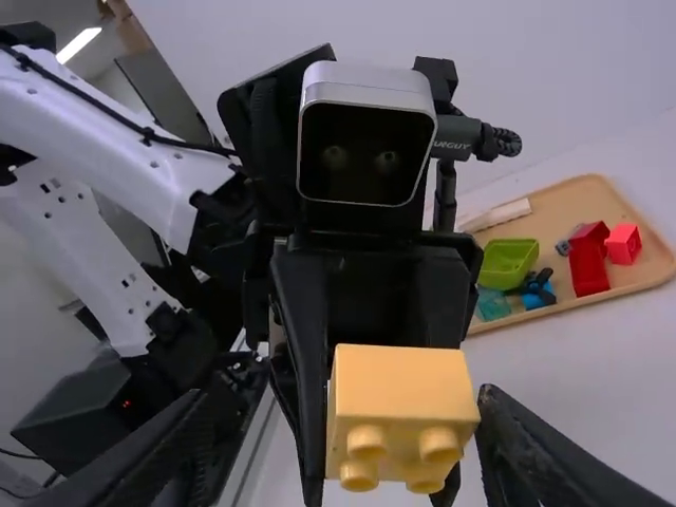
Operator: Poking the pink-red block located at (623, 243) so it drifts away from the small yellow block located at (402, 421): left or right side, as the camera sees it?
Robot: left
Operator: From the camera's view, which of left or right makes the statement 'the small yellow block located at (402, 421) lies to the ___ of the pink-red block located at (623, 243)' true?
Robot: left
